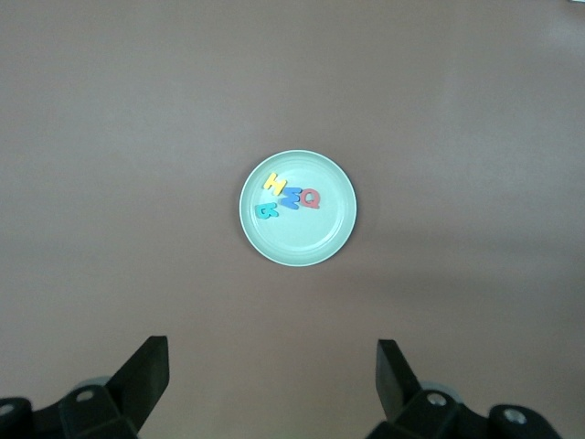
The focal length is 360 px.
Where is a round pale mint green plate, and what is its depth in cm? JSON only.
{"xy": [302, 237], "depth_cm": 63.1}
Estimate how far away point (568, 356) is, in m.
0.665
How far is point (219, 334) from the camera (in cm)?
66.1
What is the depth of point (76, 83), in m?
0.607
